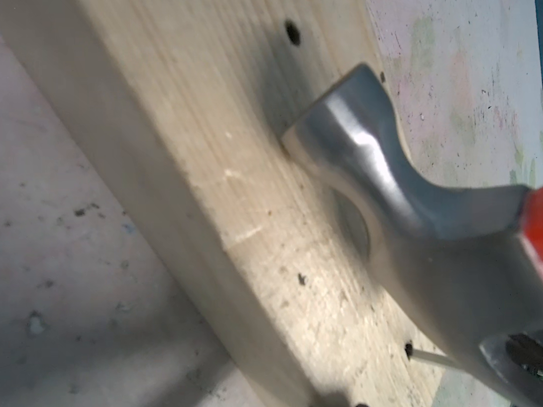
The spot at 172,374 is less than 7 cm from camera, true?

nope

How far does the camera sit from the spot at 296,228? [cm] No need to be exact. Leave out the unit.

8

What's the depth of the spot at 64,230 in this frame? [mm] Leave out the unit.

90

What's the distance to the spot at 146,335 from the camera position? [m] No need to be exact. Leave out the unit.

0.10

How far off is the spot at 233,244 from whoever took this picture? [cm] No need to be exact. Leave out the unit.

7

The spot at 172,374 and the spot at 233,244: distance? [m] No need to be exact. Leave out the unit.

0.05

